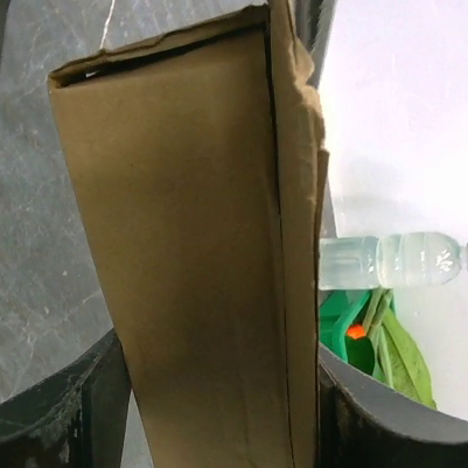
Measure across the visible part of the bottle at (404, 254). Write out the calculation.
True span ≈ 6.0 cm
Opposite edges: (403, 234), (407, 287)
Span in the image = sqrt((407 - 403)^2 + (287 - 234)^2) = 53 px
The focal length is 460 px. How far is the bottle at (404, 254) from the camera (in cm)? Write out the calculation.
Distance from the camera = focal length * true span / span in the image = 460 * 6.0 / 53 = 52.1 cm
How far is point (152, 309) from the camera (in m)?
0.12
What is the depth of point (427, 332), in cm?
70.8
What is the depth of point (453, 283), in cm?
66.1
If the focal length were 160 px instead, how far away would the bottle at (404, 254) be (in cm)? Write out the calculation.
Distance from the camera = focal length * true span / span in the image = 160 * 6.0 / 53 = 18.1 cm
